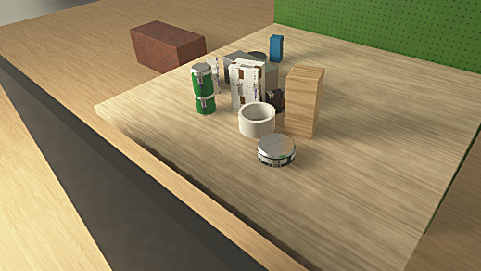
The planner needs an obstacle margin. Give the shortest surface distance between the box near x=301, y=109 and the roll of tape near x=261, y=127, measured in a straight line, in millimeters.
about 26 mm
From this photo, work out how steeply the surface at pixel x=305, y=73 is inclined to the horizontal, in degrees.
about 0°
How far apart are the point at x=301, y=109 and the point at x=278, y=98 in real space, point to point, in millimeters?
about 119 mm
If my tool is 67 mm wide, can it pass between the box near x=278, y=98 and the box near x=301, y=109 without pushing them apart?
no
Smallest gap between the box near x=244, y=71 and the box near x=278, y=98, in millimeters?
about 11 mm
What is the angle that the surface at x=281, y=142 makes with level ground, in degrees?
about 0°
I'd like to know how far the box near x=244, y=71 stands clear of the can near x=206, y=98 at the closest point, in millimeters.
about 44 mm
